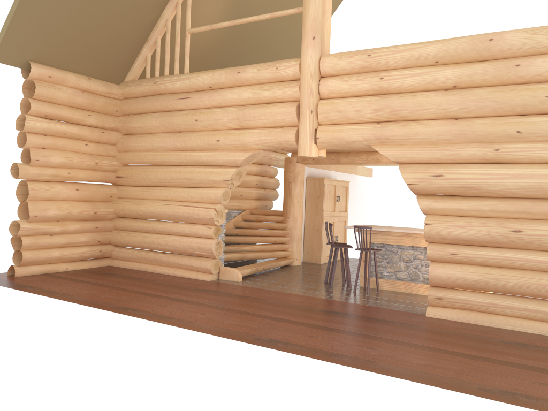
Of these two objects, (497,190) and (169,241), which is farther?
(169,241)

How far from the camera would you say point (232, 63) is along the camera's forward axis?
1372 centimetres

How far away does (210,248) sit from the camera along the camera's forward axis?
9955 mm

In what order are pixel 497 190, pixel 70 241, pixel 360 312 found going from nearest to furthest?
1. pixel 497 190
2. pixel 360 312
3. pixel 70 241

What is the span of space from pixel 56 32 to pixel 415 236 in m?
8.29

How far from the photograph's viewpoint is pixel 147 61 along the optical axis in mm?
11266

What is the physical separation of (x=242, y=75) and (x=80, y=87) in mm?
3791

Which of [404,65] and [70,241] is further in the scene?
[70,241]

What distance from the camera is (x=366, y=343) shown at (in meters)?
6.03

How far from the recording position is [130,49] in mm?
11052

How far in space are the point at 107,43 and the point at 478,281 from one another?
8.94 meters

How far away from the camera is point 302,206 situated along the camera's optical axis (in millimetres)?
12938

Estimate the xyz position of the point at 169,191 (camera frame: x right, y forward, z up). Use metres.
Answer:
(-2.38, 10.78, 0.31)

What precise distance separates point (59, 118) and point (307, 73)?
5.47m

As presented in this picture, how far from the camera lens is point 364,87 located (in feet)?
27.4

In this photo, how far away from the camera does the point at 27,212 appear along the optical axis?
33.2ft

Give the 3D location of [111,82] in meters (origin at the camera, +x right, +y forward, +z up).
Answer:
(-3.90, 11.35, 2.94)

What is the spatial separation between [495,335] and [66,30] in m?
9.60

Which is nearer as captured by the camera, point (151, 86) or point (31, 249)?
point (31, 249)

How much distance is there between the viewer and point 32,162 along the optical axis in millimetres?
9716

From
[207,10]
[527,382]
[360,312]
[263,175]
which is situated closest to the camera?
[527,382]

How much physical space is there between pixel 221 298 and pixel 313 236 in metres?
5.49

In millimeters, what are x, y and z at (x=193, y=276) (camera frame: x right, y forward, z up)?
(-1730, 10196, -1523)
